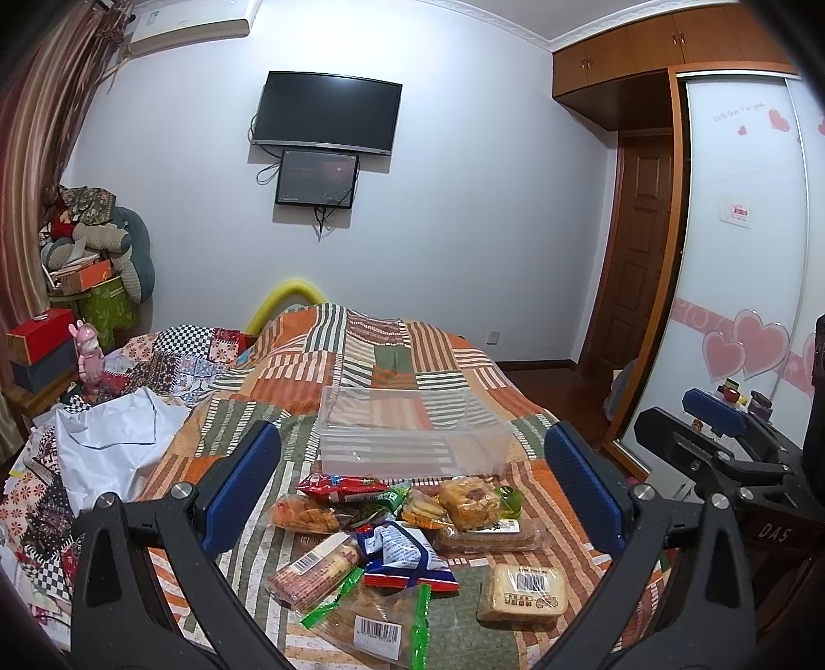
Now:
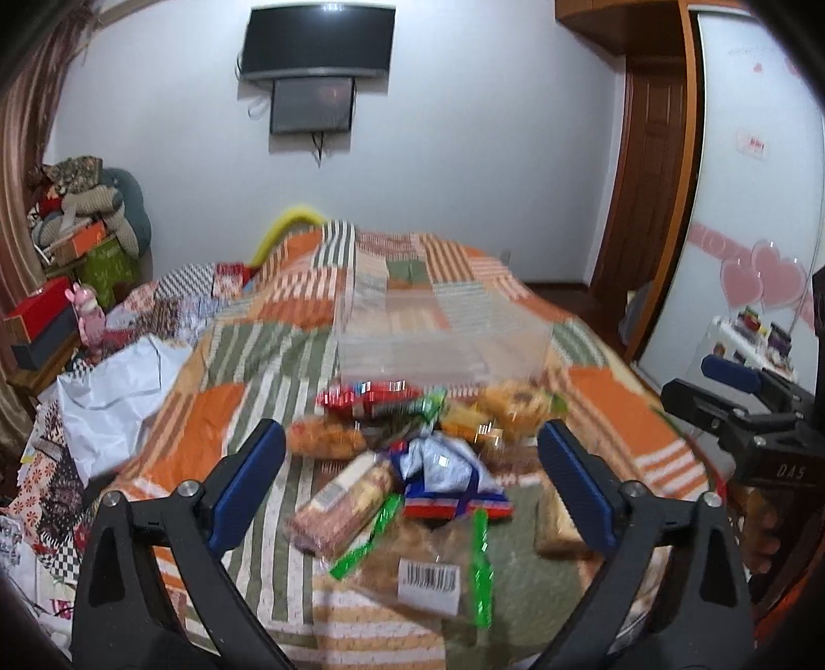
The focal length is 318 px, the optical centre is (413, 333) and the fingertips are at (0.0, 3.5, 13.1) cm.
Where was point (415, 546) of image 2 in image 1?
[369, 607]
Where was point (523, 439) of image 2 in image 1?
[473, 530]
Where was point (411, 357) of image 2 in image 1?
[386, 449]
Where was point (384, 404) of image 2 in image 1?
[355, 495]
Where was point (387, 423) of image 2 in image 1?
[358, 509]
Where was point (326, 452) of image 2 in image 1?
[305, 528]
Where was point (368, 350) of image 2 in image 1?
[347, 442]
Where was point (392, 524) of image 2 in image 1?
[354, 589]
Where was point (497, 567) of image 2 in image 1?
[440, 630]
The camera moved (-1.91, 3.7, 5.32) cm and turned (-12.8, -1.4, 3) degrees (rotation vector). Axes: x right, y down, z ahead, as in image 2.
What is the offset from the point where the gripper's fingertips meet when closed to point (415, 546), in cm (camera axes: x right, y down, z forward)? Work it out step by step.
In image 1: (369, 607)
Lens distortion: too large to triangulate
Estimated depth ≈ 16.1 cm
Right of the camera ≈ 0.2 cm
Down from the camera ≈ 12.9 cm
From the fingertips = (right, down, depth) - fingertips = (0.2, 12.9, 16.1) - (0.0, 3.5, 13.1) = (0.2, 9.4, 3.0) cm
Between the fingers? no
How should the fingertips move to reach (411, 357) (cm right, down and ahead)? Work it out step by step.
In image 1: (386, 449)
Lens distortion: too large to triangulate
Estimated depth ≈ 34.1 cm
Right of the camera = (x - centre x) × depth / focal length = (411 - 413) × 34.1 / 318 = -0.2 cm
Down from the camera = (y - centre y) × depth / focal length = (357 - 333) × 34.1 / 318 = 2.6 cm
From the fingertips = (right, down, depth) - fingertips = (-0.2, 2.6, 34.1) - (0.0, 3.5, 13.1) = (-0.2, -0.9, 21.0) cm
Between the fingers? no
